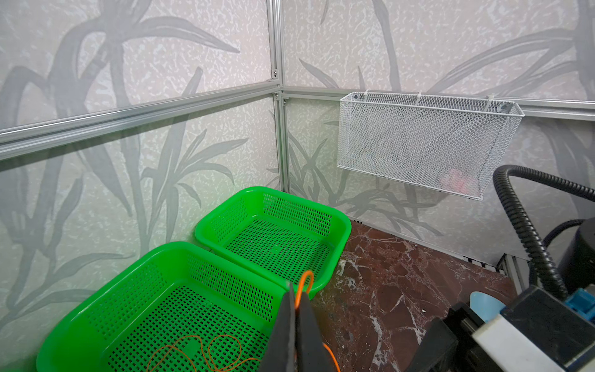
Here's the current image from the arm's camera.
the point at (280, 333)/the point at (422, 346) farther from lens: The point at (422, 346)
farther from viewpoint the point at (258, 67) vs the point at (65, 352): The point at (258, 67)
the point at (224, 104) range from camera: 569 millimetres
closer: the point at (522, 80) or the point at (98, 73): The point at (98, 73)
